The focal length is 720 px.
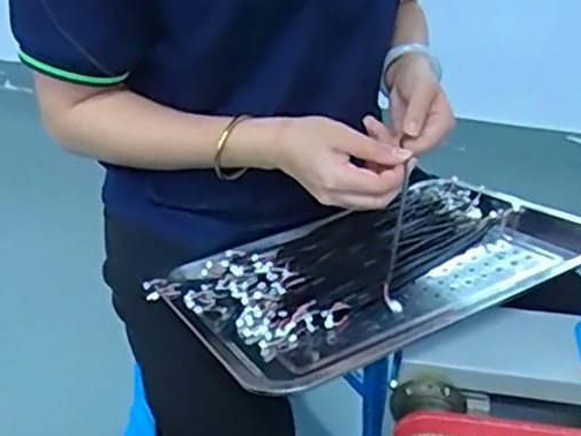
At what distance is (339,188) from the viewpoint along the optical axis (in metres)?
0.644

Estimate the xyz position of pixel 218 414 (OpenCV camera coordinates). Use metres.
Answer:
(-0.072, 0.197, 0.719)

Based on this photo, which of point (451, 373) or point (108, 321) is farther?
point (108, 321)

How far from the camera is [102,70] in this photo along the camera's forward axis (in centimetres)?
71.3

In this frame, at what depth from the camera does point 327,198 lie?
2.141 feet

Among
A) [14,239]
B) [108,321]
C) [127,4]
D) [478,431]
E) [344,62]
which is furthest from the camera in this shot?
[14,239]

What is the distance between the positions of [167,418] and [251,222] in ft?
0.751

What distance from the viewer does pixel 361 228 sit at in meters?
0.766

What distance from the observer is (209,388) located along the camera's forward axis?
0.726m

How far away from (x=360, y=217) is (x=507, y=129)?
1619mm

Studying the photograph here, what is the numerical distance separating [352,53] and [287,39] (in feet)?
0.335

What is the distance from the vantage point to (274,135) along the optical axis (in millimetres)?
676

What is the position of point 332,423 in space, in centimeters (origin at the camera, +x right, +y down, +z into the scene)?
(7.5, 36.5, 127.5)

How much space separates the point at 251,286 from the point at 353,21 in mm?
310

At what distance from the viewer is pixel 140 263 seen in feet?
2.506

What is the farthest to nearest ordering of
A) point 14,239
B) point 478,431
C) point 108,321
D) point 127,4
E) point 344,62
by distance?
point 14,239, point 108,321, point 344,62, point 127,4, point 478,431

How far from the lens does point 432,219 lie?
0.800 m

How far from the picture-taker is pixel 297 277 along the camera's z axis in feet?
2.288

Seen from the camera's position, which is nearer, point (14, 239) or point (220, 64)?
point (220, 64)

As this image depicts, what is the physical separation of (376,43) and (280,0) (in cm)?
16.1

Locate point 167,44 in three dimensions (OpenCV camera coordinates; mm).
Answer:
(-120, -169, 702)

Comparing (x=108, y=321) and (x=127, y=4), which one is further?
(x=108, y=321)

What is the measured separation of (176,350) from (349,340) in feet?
0.656
